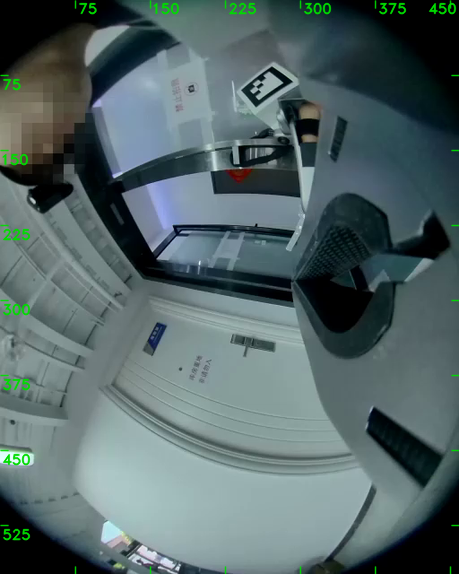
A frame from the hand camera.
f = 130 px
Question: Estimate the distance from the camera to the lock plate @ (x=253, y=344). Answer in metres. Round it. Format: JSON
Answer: {"estimate_m": 1.0}

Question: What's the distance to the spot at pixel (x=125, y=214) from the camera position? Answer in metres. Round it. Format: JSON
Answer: {"estimate_m": 1.2}

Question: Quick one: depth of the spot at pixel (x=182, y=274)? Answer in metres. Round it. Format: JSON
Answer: {"estimate_m": 1.3}

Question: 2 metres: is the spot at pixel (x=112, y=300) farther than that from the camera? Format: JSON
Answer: {"estimate": false}

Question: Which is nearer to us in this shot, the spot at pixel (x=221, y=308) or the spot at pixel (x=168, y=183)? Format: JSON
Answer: {"estimate": "spot at pixel (x=221, y=308)"}

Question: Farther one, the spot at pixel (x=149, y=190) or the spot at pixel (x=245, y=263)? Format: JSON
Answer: {"estimate": "spot at pixel (x=149, y=190)"}

